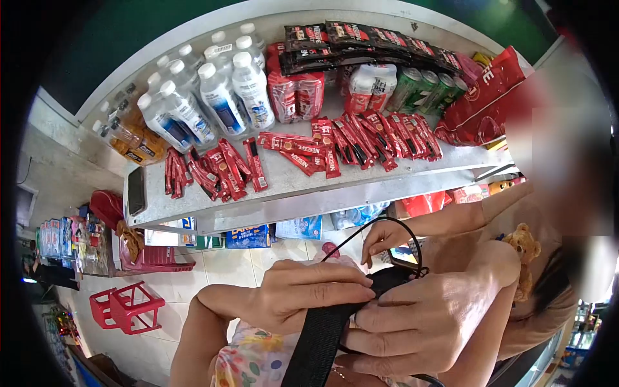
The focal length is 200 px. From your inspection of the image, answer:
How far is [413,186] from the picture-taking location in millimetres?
890

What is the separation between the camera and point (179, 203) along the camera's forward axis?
0.409 metres

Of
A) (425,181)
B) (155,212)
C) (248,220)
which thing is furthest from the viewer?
(425,181)

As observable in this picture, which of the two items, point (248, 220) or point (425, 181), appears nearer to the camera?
point (248, 220)

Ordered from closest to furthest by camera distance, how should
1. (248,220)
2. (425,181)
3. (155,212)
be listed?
1. (155,212)
2. (248,220)
3. (425,181)

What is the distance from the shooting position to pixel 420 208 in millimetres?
1014

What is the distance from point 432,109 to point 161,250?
147.6 cm

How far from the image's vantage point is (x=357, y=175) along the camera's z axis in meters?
0.445

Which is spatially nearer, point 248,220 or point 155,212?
point 155,212

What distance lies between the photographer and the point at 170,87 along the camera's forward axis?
22.9 centimetres

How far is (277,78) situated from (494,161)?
2.442 ft

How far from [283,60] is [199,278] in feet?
5.237

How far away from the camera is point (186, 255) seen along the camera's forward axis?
50.20 inches

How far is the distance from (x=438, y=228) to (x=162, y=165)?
2.441 feet

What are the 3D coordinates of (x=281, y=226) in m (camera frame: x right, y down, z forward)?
(-0.226, 0.116, 1.161)

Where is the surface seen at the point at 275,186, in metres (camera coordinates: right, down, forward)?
(-0.097, -0.046, 0.431)

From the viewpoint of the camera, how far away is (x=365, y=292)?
134 mm

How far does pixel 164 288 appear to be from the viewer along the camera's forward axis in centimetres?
127.7

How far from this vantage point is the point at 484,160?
0.486 m

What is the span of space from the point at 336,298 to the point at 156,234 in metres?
0.914

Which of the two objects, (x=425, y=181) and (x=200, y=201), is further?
(x=425, y=181)

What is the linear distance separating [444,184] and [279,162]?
88.6cm

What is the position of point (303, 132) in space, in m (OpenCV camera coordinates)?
(-0.040, -0.185, 0.467)
